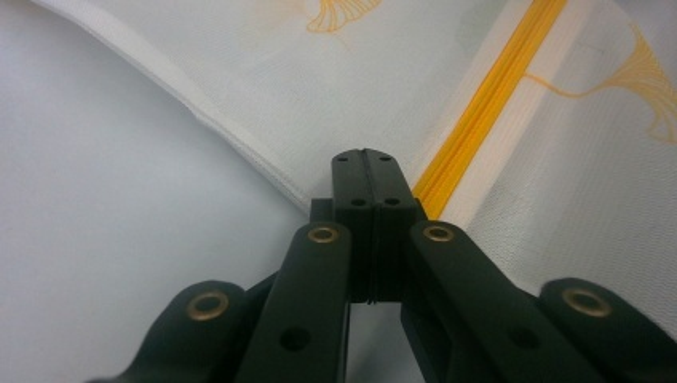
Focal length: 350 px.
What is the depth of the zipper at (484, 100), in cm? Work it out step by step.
Physical span ≈ 1.1 cm
Edges: (474, 94), (500, 109)
Span in the image = √((500 - 474)² + (109 - 94)²) = 30 px
Depth = focal length × physical span / span in the image = 350 × 1.1 / 30 = 12.8 cm
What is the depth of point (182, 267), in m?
0.100
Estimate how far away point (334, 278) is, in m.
0.060
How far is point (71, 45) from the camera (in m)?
0.143
